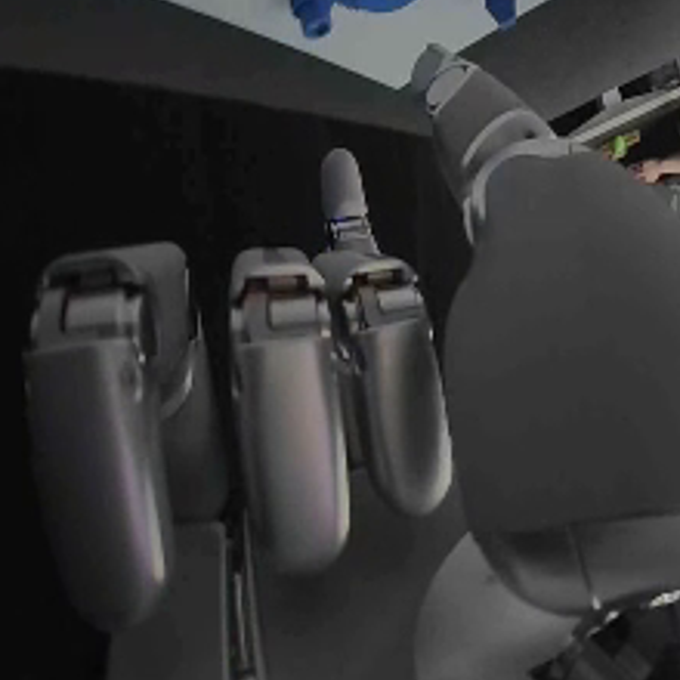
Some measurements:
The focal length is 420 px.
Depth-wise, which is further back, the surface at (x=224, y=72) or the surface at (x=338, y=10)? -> The surface at (x=224, y=72), it's more distant.
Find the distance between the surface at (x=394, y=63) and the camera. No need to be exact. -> I'd say 0.27m.
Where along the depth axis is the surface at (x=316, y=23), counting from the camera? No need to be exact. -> It's 0.17m away.
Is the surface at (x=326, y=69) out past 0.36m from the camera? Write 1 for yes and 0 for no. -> 0
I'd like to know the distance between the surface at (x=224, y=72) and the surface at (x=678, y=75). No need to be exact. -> It comes to 1.85m.
